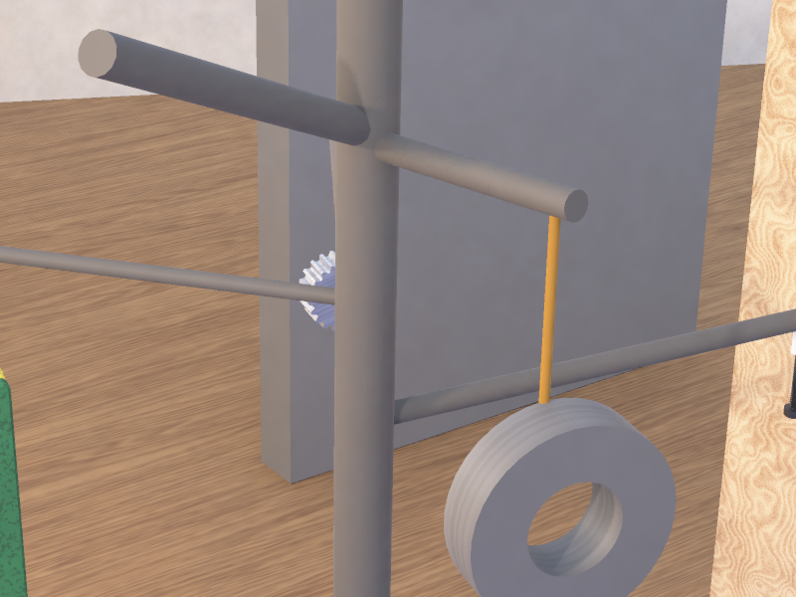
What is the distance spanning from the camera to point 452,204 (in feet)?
7.804

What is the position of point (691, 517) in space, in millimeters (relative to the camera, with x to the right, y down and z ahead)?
(370, 277, 2329)

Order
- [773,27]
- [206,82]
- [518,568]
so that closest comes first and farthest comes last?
[206,82] → [518,568] → [773,27]

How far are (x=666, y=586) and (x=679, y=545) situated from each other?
96 millimetres

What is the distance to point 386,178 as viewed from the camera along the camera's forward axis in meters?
0.581

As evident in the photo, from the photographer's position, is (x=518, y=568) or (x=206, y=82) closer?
(x=206, y=82)

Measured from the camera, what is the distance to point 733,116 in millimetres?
3798

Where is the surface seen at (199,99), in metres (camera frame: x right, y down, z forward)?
(-0.054, -0.054, 0.497)

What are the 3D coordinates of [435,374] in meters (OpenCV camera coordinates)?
(0.050, 0.102, 2.467)

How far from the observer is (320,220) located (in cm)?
225.9

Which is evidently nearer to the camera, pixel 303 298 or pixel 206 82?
pixel 206 82

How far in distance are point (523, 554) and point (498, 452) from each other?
0.033m

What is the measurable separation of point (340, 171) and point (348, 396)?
7.8 cm

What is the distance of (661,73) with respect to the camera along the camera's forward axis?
252.4 cm

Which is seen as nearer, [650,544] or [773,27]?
[650,544]

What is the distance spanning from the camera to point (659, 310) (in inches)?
106.03

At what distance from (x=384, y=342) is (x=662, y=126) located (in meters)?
2.008

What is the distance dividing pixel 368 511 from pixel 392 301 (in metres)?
0.077

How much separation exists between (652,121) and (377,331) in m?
1.994

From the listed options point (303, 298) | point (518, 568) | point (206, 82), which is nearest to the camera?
point (206, 82)

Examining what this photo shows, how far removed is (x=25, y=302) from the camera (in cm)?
288.6

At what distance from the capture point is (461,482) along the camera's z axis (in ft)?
1.782

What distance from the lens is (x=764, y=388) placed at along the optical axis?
0.907 m
